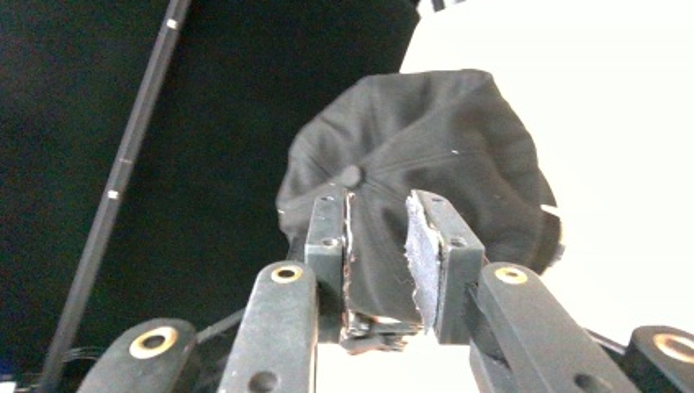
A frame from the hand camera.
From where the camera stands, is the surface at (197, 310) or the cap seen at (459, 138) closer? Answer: It's the cap seen at (459, 138).
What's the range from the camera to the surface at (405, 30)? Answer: 1.323 meters.
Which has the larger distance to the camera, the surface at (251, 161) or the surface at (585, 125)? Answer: It's the surface at (251, 161).
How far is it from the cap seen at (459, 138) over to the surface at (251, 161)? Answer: roughly 1.076 meters
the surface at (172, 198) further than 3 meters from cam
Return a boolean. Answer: false
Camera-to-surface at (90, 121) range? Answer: 1.017 meters.
